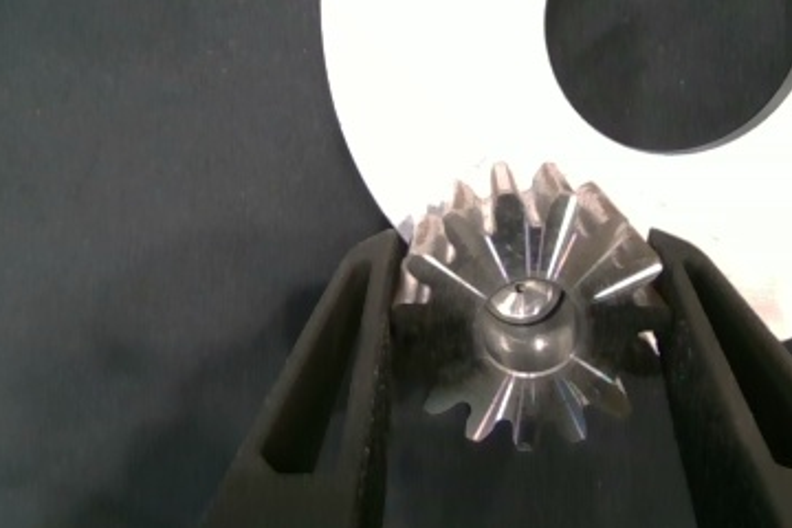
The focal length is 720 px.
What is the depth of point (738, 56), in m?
0.139
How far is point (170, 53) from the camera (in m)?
0.152
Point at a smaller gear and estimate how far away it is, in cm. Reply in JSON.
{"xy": [529, 273], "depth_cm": 10.1}
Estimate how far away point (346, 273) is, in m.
0.109
